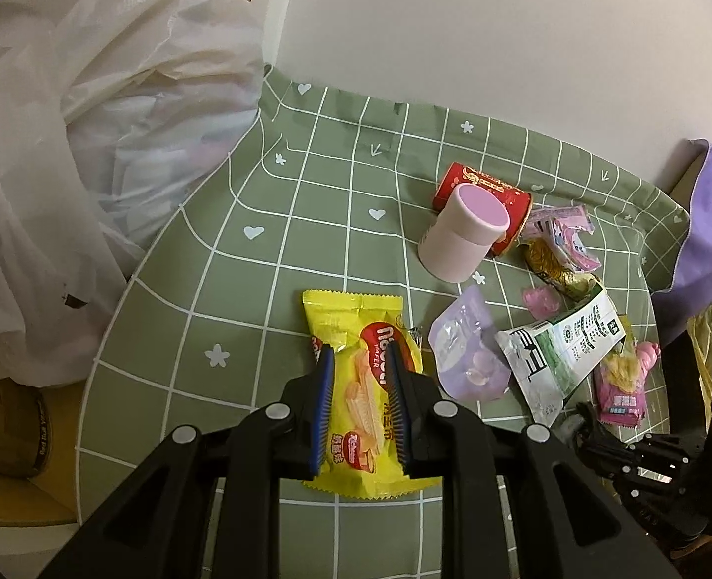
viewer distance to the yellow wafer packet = 0.15 m
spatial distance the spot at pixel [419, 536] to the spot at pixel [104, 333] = 0.20 m
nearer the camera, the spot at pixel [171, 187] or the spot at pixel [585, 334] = the spot at pixel [171, 187]
